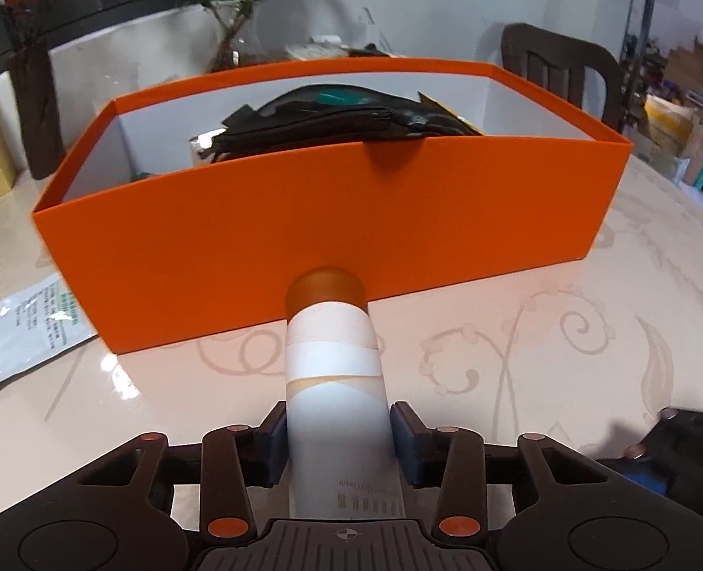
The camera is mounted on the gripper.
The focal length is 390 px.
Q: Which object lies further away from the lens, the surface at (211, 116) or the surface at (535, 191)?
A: the surface at (211, 116)
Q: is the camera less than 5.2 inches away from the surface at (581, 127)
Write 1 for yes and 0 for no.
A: 0
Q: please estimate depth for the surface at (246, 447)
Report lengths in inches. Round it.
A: Estimated at 4 inches.
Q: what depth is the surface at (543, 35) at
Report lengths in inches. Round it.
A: Somewhere near 28 inches.
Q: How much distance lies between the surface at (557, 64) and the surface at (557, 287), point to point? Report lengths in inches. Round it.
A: Roughly 34 inches.
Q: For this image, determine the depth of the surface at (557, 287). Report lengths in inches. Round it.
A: 9 inches, roughly.
